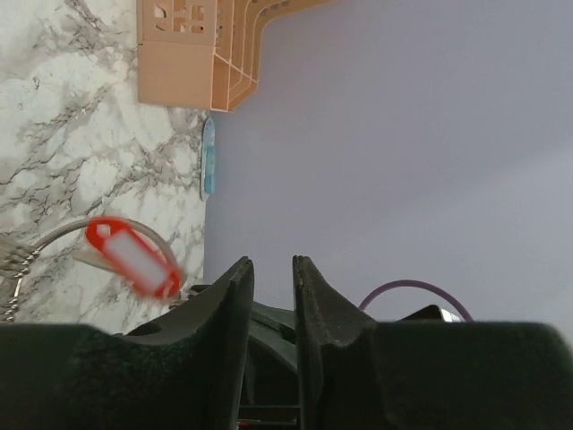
1. How far back from the lens is pixel (463, 153)?
27.5 in
2. How far into the scene is pixel (118, 350), counting from the camera?
1.6 in
3. Along the viewing direction, how far away is pixel (200, 159)?
26.6 in
4. Work out whether pixel (469, 372) or pixel (307, 109) is the more distant one.
pixel (307, 109)
5. At what distance from the camera does pixel (26, 15) appear?
9.7 in
